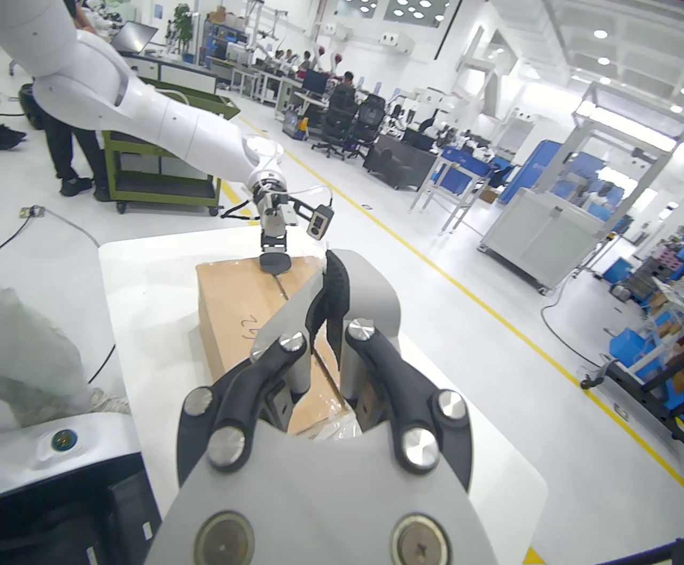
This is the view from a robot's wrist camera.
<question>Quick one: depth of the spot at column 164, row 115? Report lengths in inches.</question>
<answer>Around 15.2 in.</answer>
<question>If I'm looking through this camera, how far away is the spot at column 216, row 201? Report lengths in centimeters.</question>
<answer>Around 176.6 cm.</answer>
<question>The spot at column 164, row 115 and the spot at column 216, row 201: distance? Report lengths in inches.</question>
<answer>Around 59.1 in.</answer>
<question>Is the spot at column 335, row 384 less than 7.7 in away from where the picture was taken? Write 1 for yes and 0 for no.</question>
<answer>0</answer>
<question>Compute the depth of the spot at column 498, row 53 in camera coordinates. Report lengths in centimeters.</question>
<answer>Around 468.2 cm.</answer>
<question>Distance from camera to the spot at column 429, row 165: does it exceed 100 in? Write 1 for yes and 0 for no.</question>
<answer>1</answer>
